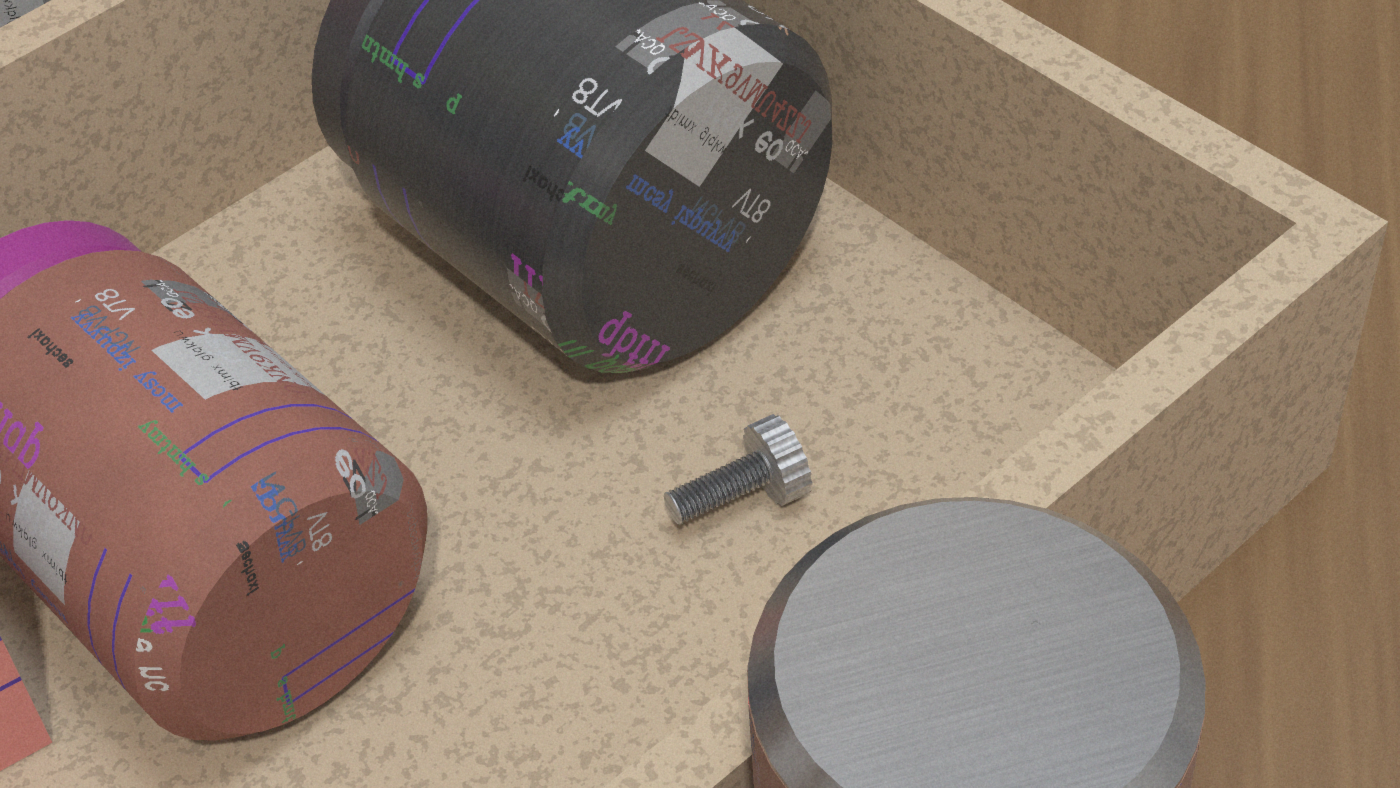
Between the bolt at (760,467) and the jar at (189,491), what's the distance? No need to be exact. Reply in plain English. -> I'd say 5 inches.
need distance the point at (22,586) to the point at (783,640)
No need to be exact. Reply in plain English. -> My estimate is 9 inches.
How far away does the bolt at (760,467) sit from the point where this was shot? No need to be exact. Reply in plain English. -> The bolt at (760,467) sits about 19 inches away.
